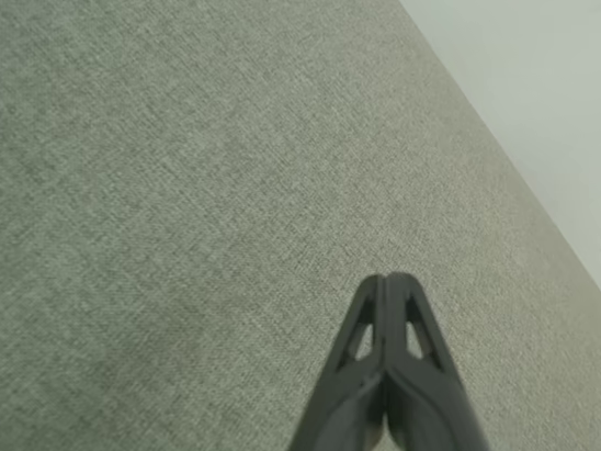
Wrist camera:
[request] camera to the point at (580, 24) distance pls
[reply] 0.505 meters
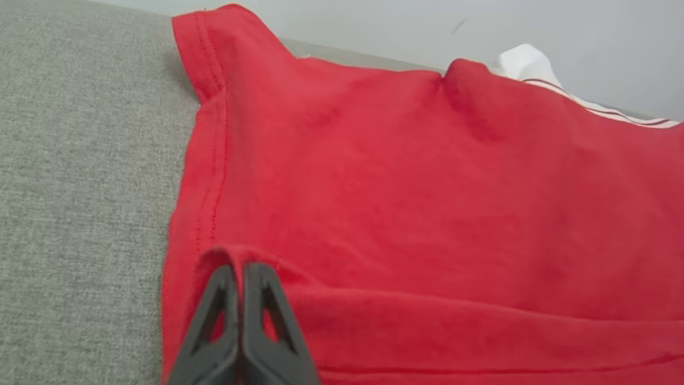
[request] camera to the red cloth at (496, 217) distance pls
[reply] 0.224 meters
